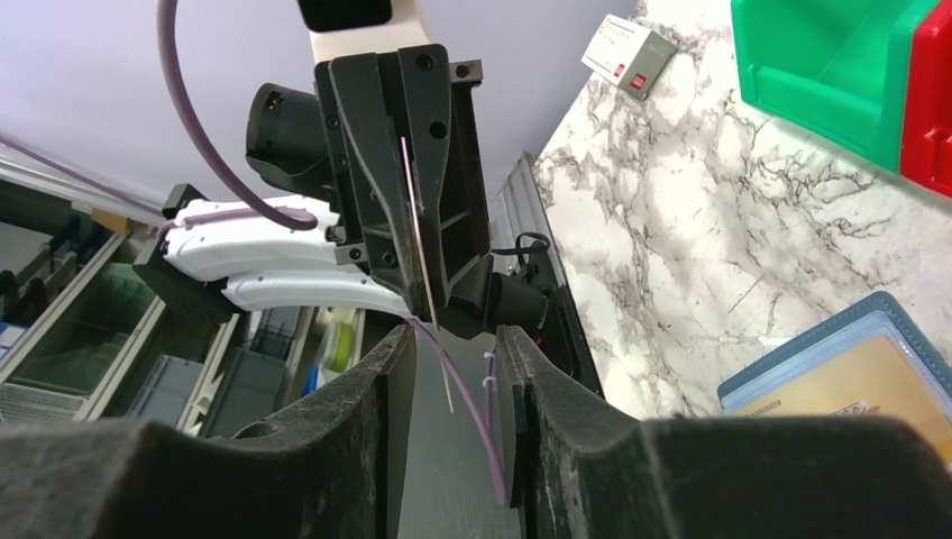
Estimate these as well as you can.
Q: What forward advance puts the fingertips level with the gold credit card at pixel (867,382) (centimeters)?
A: That'd be 1.6 centimeters.
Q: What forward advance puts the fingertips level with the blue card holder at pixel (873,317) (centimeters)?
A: That'd be 4.2 centimeters.
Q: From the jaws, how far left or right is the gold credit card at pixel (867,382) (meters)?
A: Approximately 0.179 meters right.
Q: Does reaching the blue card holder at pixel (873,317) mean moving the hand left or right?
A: I'd say right.
